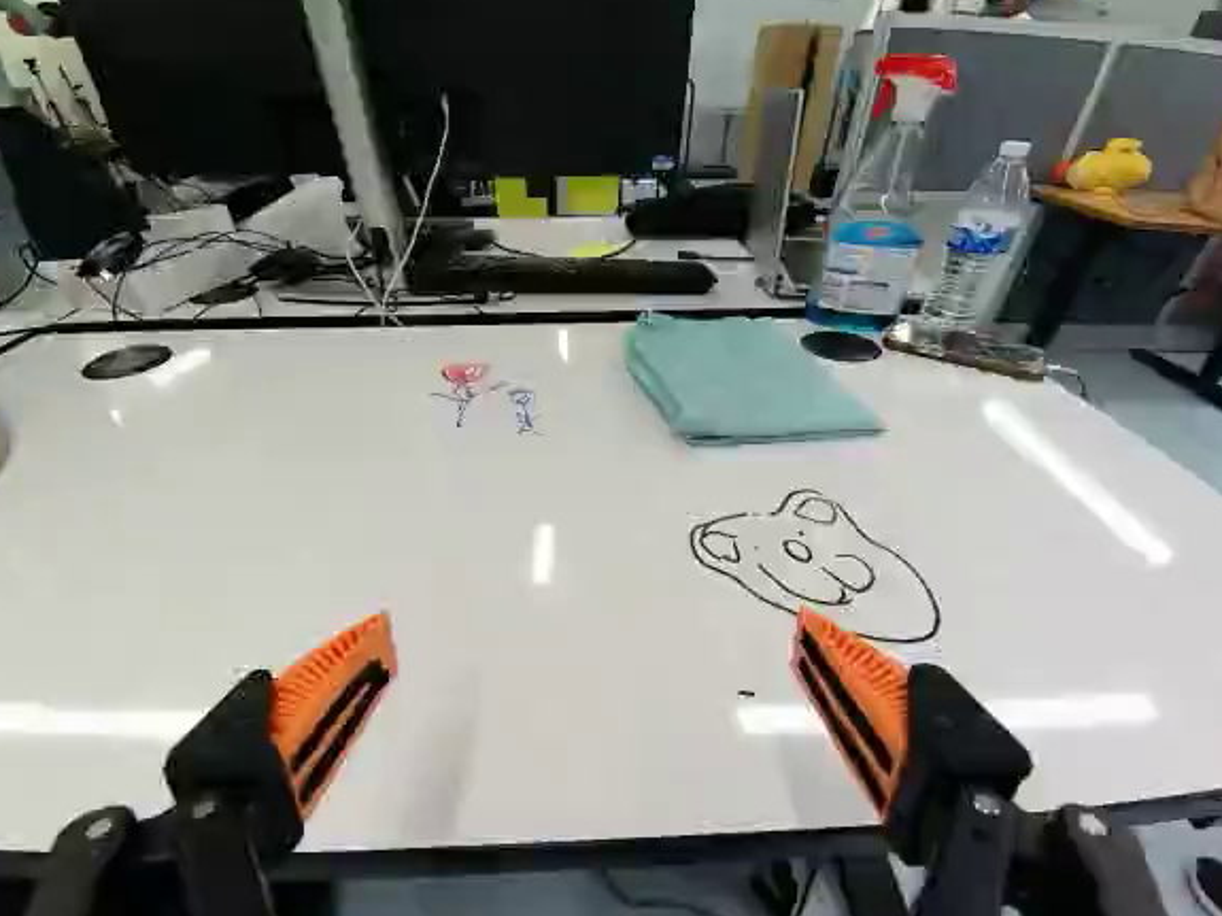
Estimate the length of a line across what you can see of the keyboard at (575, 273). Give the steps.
Actual size ≈ 43.4 cm
Edge pixels: (406, 272), (712, 275)
Size in the image = √((712 − 406)² + (275 − 272)²) = 306 px
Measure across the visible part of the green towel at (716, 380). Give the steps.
Actual size ≈ 20.6 cm
Edge pixels: (632, 376), (840, 387)
Size in the image = √((840 − 632)² + (387 − 376)²) = 208 px
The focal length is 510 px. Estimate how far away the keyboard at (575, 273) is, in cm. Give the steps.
Depth = focal length × actual size ÷ size in the image = 510 × 43.4 ÷ 306 = 72.3 cm
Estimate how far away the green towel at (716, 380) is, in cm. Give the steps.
Depth = focal length × actual size ÷ size in the image = 510 × 20.6 ÷ 208 = 50.5 cm
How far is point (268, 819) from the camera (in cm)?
11.4
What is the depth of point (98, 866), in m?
0.093
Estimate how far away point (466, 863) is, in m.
0.207
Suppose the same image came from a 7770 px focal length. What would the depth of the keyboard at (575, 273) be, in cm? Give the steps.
Depth = focal length × actual size ÷ size in the image = 7770 × 43.4 ÷ 306 = 1102.0 cm
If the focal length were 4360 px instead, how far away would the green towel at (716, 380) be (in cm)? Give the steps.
Depth = focal length × actual size ÷ size in the image = 4360 × 20.6 ÷ 208 = 431.8 cm
